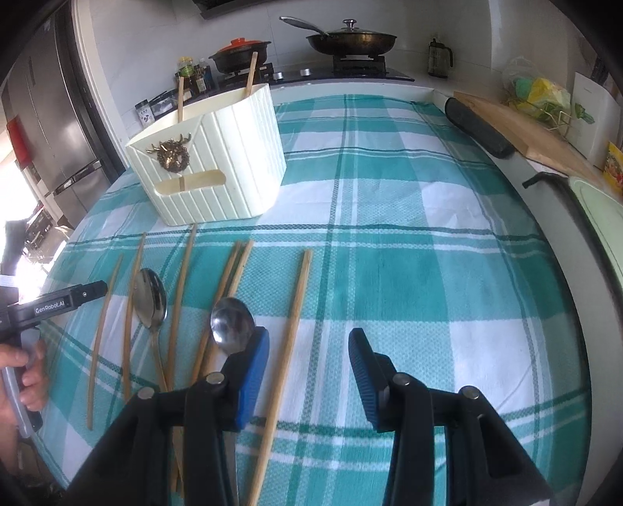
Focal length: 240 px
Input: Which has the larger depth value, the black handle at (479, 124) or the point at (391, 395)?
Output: black handle at (479, 124)
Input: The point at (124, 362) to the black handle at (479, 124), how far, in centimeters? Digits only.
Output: 57.2
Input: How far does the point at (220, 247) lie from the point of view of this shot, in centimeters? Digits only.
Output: 23.0
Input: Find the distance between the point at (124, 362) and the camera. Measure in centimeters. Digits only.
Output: 15.9
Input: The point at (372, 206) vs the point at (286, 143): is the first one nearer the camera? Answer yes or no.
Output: Yes.
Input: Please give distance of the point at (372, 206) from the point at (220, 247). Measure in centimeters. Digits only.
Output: 16.0
